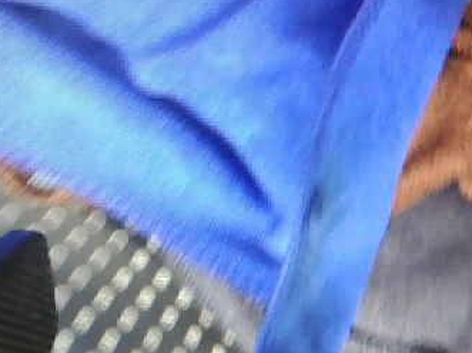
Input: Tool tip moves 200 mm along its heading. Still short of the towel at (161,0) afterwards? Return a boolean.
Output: false
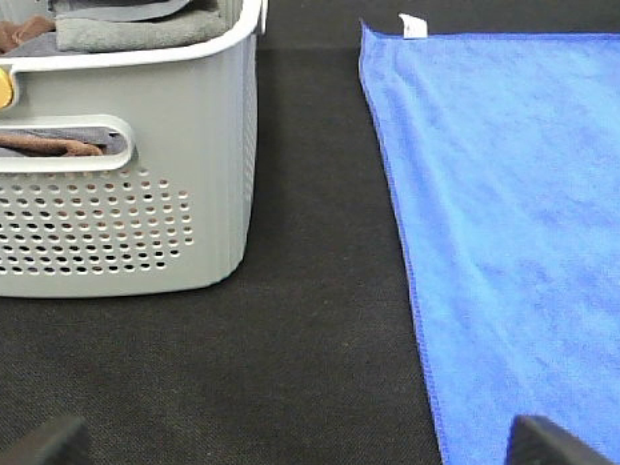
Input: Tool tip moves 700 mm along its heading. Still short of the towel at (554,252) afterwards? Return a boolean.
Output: false
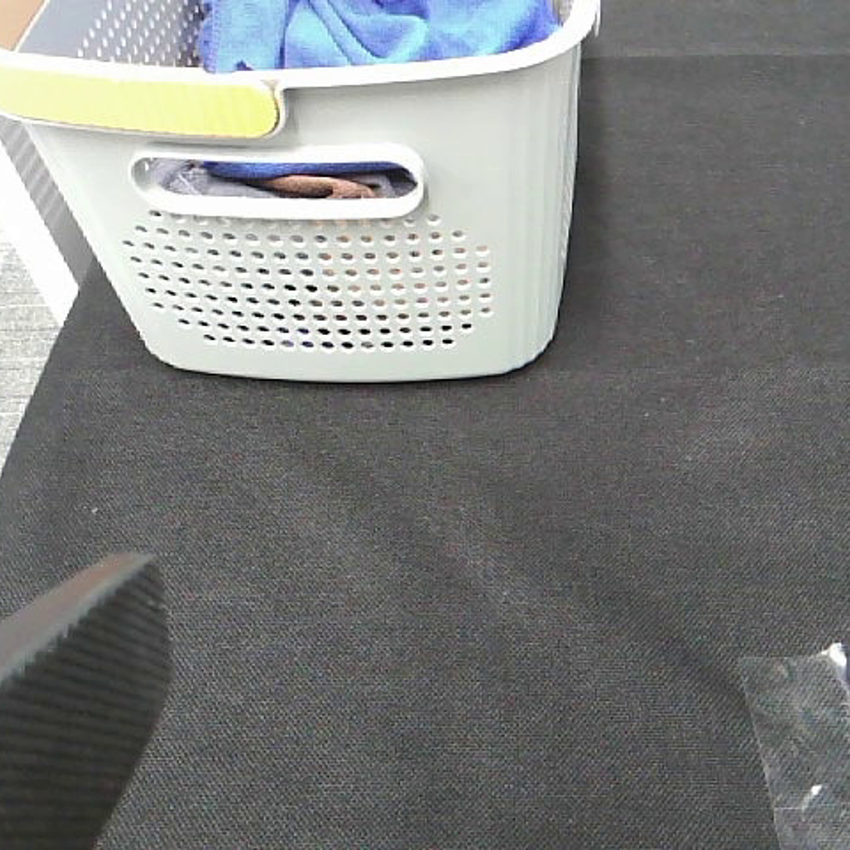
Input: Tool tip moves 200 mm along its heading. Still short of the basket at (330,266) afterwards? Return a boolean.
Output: true
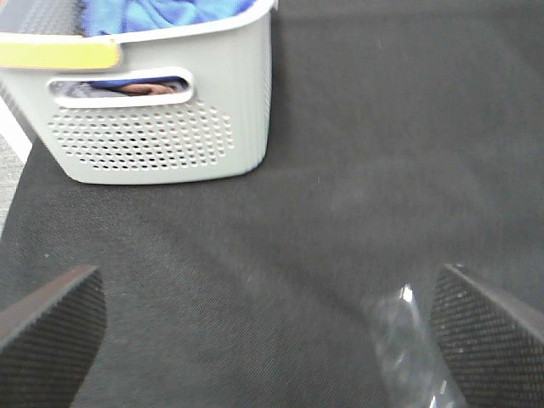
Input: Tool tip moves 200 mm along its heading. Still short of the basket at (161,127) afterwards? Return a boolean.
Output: true
